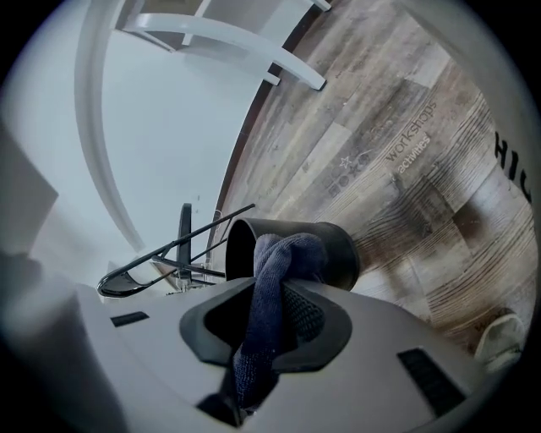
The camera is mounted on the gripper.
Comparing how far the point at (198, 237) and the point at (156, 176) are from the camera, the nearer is the point at (156, 176).
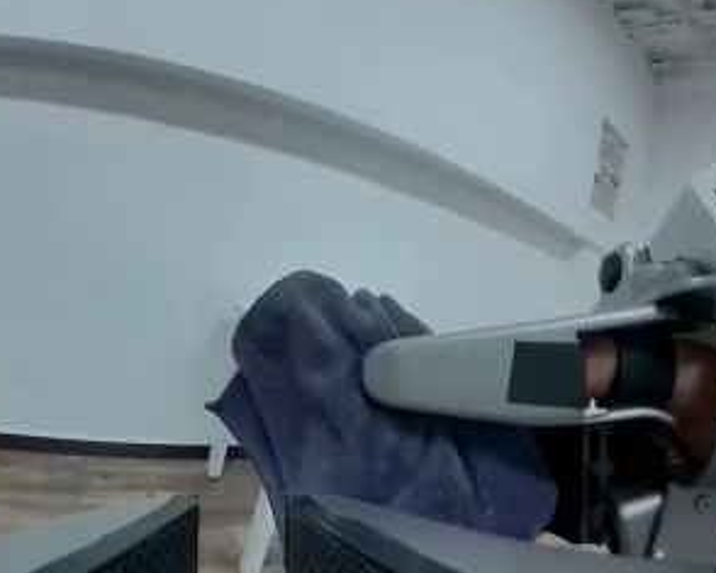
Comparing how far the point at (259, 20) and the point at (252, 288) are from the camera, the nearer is the point at (259, 20).
